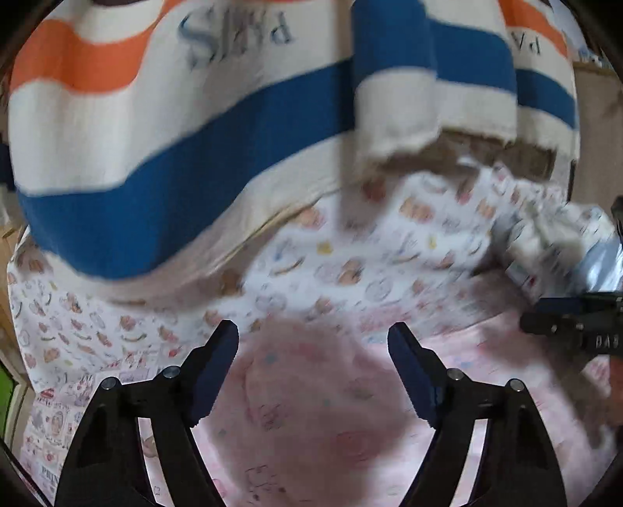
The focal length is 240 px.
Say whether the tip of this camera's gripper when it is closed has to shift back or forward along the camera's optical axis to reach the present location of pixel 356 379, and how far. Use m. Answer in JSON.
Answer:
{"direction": "forward", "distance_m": 0.025}

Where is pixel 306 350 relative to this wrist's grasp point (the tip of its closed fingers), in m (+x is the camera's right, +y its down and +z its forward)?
(-0.003, 0.034, 0.041)

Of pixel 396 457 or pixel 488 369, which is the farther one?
pixel 488 369

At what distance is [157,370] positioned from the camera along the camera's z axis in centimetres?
18.9

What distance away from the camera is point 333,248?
23.5cm

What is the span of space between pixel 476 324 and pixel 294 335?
206mm

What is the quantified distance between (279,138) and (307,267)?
128 millimetres

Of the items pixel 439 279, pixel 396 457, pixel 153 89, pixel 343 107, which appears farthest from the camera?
pixel 439 279

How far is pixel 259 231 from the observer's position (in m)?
0.190

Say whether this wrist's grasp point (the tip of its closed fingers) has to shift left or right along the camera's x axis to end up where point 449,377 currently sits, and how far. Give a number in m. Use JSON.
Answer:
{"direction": "right", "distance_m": 0.050}

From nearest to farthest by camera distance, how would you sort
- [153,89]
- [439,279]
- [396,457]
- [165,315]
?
1. [153,89]
2. [396,457]
3. [165,315]
4. [439,279]

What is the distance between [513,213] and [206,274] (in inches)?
15.59

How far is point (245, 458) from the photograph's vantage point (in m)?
0.111

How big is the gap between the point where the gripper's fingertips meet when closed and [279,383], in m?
0.055

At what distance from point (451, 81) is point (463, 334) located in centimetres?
24.2

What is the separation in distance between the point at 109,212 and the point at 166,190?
4.3cm

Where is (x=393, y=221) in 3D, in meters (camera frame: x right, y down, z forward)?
(0.084, -0.039, 0.231)

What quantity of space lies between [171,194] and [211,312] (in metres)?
0.169

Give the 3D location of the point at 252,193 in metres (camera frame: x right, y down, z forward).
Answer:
(-0.044, -0.050, 0.174)

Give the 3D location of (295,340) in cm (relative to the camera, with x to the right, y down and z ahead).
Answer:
(-1.1, 6.3, 17.9)

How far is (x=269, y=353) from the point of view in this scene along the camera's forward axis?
167 mm

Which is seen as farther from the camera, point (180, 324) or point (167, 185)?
point (180, 324)

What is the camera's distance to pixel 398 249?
0.248 metres

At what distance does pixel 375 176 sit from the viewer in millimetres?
207

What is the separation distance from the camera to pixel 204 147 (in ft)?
0.363

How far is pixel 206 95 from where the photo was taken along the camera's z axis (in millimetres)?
92
